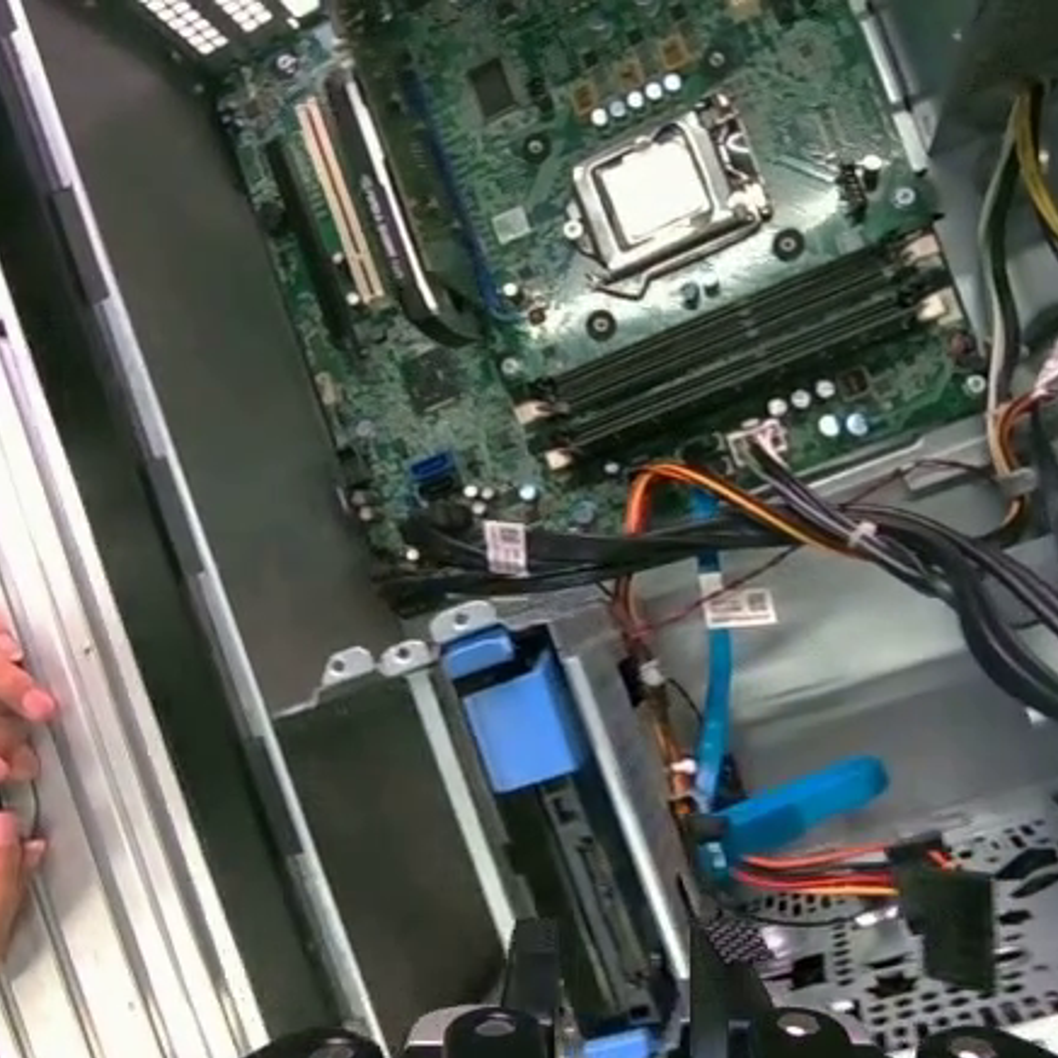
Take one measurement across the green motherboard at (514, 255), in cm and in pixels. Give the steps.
Actual span: about 24.6 cm
Endpoints: (294, 320), (899, 143)
Apparent span = sqrt((899 - 294)^2 + (320 - 143)^2) = 630 px
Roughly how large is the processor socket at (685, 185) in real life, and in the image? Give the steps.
Actual span: about 7.1 cm
Endpoints: (580, 246), (748, 150)
Apparent span = sqrt((748 - 580)^2 + (246 - 150)^2) = 193 px
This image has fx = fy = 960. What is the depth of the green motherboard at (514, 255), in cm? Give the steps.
Distance = focal length * actual span / apparent span = 960 * 24.6 / 630 = 37.5 cm
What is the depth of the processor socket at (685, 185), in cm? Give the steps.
Distance = focal length * actual span / apparent span = 960 * 7.1 / 193 = 35.3 cm
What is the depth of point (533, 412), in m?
0.362
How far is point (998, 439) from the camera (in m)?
0.326
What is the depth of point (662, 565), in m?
0.323
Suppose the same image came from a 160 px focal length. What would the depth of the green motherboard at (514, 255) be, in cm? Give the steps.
Distance = focal length * actual span / apparent span = 160 * 24.6 / 630 = 6.2 cm
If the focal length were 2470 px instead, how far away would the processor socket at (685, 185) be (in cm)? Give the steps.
Distance = focal length * actual span / apparent span = 2470 * 7.1 / 193 = 90.9 cm
